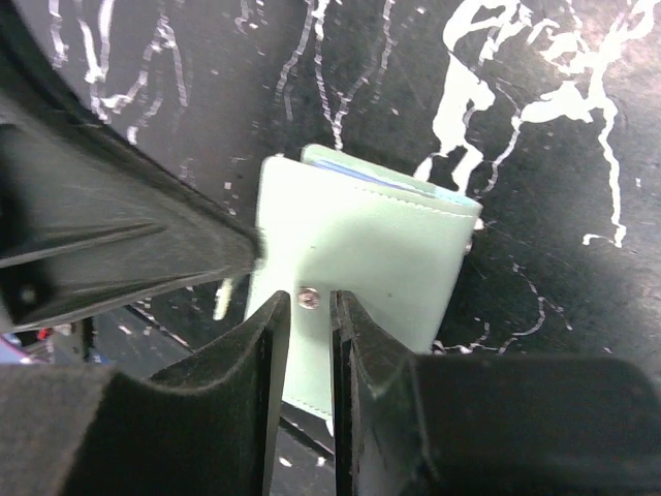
A string stretched from pixel (313, 466) to pixel (263, 316) would measure 158 mm.
In the real scene, pixel (53, 80) and pixel (171, 353) are separated by 189 mm, point to point.
The actual distance between pixel (87, 65) and pixel (263, 218) is close to 167 mm.
The camera is separated from pixel (87, 65) by 233 mm.
Looking at pixel (53, 80) and pixel (313, 466), what sits nearer the lens is pixel (53, 80).
Of the two, pixel (263, 218) and pixel (171, 353), the one nearest the camera is pixel (263, 218).
